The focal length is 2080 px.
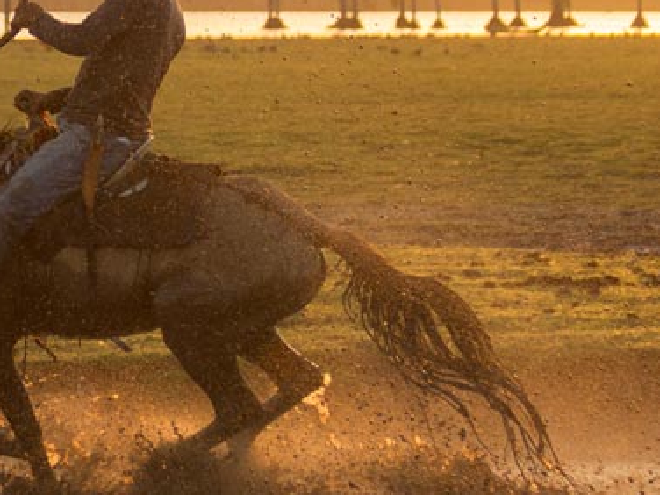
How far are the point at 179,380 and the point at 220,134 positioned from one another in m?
22.6

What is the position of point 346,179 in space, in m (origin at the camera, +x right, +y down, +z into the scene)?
(0.25, -1.02, 31.21)

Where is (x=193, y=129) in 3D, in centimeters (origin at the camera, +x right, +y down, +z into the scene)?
(-255, -222, 3885)

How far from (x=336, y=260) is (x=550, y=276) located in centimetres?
230

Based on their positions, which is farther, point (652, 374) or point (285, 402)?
point (652, 374)

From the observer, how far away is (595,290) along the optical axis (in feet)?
64.7

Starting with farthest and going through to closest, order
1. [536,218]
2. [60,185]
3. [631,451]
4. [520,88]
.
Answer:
1. [520,88]
2. [536,218]
3. [631,451]
4. [60,185]

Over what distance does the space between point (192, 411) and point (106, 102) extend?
3.75 meters

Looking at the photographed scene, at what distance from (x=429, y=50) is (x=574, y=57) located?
29.1ft

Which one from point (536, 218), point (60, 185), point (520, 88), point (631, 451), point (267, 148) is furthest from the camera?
point (520, 88)

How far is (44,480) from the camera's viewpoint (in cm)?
1206

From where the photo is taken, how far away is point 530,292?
19.4m

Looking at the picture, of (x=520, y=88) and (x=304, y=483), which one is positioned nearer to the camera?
(x=304, y=483)

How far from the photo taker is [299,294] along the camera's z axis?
1226 cm

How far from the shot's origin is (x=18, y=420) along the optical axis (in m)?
12.2

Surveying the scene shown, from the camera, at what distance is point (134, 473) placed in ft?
40.4

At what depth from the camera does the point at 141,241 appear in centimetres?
1201

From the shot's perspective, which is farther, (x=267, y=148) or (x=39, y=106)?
(x=267, y=148)

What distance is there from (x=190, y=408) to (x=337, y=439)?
155 cm

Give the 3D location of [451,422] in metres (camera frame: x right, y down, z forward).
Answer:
(0.83, 1.20, 14.33)

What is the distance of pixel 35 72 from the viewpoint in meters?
56.6

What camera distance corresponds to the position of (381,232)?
25559 millimetres

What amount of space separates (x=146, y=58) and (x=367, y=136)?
2618 centimetres
